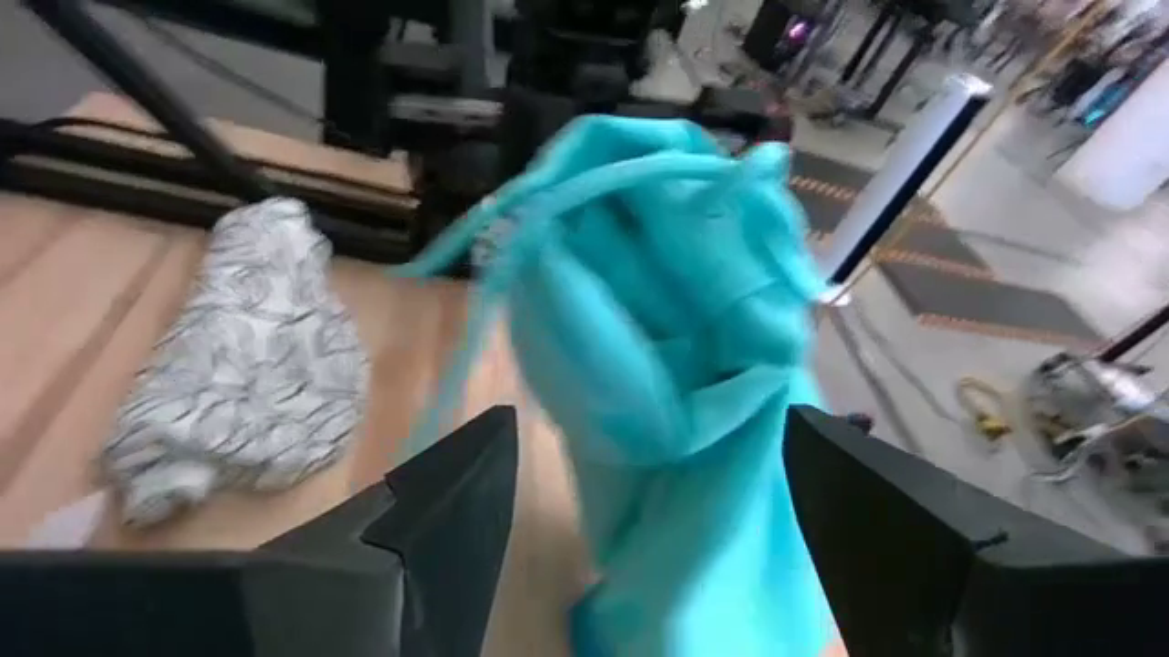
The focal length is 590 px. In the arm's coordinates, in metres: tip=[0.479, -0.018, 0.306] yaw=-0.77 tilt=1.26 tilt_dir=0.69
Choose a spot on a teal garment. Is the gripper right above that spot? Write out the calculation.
Teal garment: pixel (676, 329)
Going straight down, the gripper lands: below the picture
Error right in the picture ≈ 0.018 m
Error up in the picture ≈ 0.052 m
Picture right, in the arm's axes = (cos(yaw), sin(yaw)) = (cos(-0.77), sin(-0.77)) = (0.718, -0.696)
Picture up, in the arm's axes = (-sin(yaw), cos(yaw)) = (0.696, 0.718)
Move = error right × picture right + error up × picture up = 0.018 × (0.718, -0.696) + 0.052 × (0.696, 0.718) = (0.049, 0.025) m
Target = tip + move = (0.479, -0.018) + (0.049, 0.025) = (0.528, 0.007) m
Distance to move = √(0.049² + 0.025²) = 0.055 m
Lined up (within 0.02 m)? 0.055 ≥ 0.02, so no
